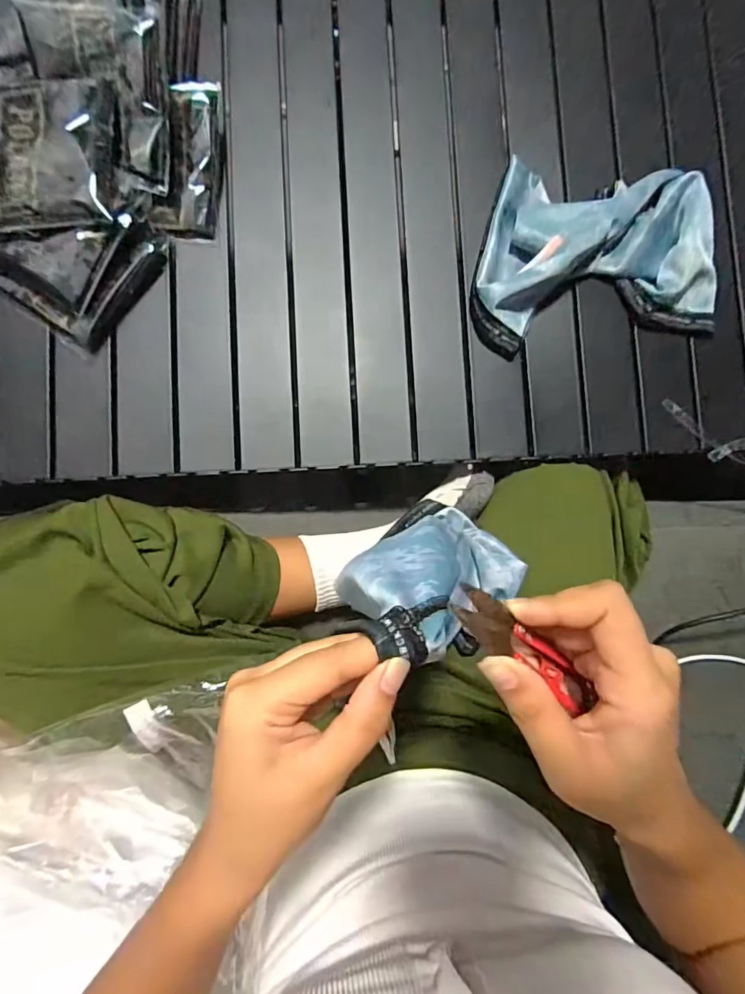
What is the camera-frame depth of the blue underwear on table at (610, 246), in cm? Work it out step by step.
Edge pixels: (471, 280), (717, 280)
Physical size across the view ≈ 24.6 cm
Apparent size = 717 - 471 = 246 px
Focal length ≈ 470 px
Depth = focal length * physical size / apparent size = 470 * 24.6 / 246 = 47.0 cm
